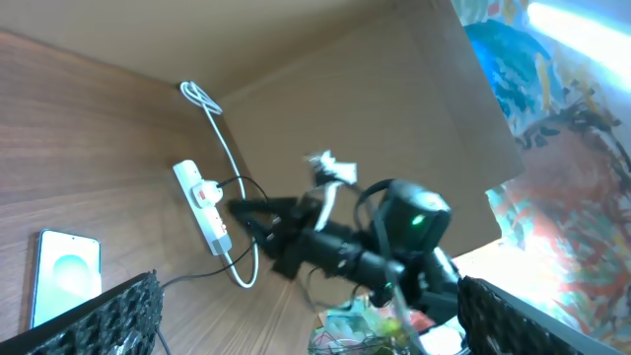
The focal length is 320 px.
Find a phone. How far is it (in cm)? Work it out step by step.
Location: (69, 252)
Edge pixels: (35, 278), (100, 284)
Size in the image = √((100 − 35)² + (284 − 278)²) = 65 px
Physical size ≈ 6.6 cm
Depth = focal length × physical size ÷ size in the image = 320 × 6.6 ÷ 65 = 32.5 cm
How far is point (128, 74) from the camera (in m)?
0.633
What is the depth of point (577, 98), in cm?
237.9
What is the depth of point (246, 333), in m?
0.634
